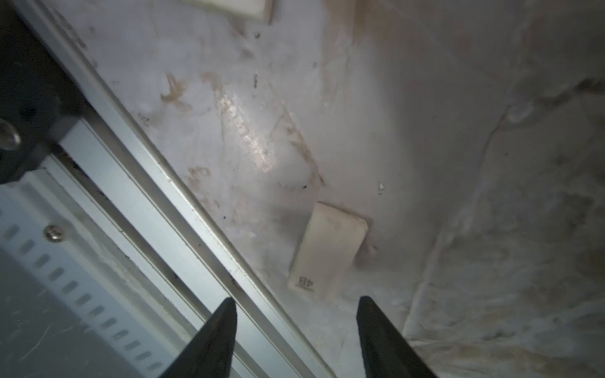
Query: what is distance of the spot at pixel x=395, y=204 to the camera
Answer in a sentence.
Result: The z-distance from the camera to the spot at pixel x=395, y=204 is 9.8 centimeters.
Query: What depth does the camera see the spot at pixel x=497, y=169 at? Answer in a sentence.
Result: The spot at pixel x=497, y=169 lies at roughly 8.8 centimeters from the camera.
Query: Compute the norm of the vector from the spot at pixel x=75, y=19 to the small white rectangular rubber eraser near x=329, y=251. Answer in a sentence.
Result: The direct distance between the spot at pixel x=75, y=19 and the small white rectangular rubber eraser near x=329, y=251 works out to 14.1 centimeters.
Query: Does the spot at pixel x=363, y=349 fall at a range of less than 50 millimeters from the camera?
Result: no
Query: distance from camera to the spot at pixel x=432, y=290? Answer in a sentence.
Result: The range from the camera to the spot at pixel x=432, y=290 is 11.0 centimeters.
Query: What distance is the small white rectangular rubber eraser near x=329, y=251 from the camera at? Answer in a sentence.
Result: Seen from the camera, the small white rectangular rubber eraser near x=329, y=251 lies at a depth of 9.8 centimeters.
